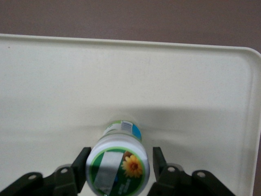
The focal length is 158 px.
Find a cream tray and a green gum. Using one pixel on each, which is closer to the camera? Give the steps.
Cream tray: pixel (61, 73), depth ≈ 20.2 cm
Green gum: pixel (118, 171), depth ≈ 12.7 cm
Comparison: 12.7 < 20.2
Closer to the camera: green gum
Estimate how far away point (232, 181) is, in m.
0.219
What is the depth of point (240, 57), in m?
0.203
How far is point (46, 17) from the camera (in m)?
0.197
